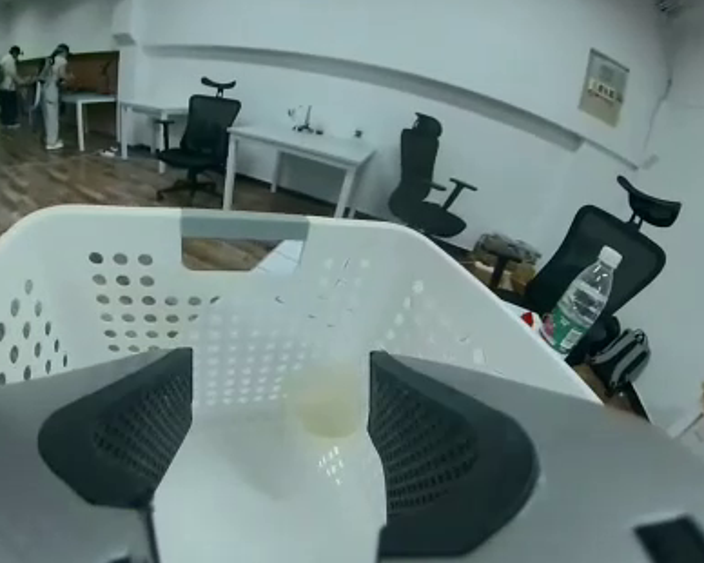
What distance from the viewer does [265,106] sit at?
228.7cm

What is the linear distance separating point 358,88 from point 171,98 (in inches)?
89.68

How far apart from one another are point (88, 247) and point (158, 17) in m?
3.892

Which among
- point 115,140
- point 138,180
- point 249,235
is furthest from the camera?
point 115,140

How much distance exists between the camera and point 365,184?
260.5cm

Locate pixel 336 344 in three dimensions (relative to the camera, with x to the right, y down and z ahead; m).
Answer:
(-0.013, 0.057, 0.255)

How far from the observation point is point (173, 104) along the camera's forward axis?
230.7cm

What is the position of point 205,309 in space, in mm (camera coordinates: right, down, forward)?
(-98, 23, 172)

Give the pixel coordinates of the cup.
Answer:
(331, 382)

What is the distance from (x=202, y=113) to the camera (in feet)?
6.254

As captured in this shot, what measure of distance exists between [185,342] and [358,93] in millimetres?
2621

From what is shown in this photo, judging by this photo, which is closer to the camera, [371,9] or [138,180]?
[371,9]

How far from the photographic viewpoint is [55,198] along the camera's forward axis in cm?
138.8

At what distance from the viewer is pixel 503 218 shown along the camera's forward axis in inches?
101.05

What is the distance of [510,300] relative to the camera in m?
1.393

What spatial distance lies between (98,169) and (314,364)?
339.0 centimetres

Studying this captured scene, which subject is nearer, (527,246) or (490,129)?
(490,129)

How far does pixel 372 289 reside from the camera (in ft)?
0.744
